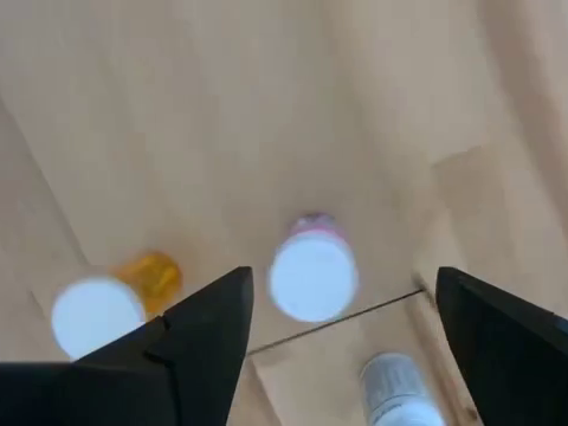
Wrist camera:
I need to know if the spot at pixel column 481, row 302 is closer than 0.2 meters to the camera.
Yes
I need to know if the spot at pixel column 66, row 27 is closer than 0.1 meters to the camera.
No
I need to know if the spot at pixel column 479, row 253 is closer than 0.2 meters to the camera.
No
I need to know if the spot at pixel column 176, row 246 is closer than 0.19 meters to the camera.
No
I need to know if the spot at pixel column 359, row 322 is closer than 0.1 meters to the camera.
No
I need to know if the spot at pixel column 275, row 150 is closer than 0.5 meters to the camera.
Yes
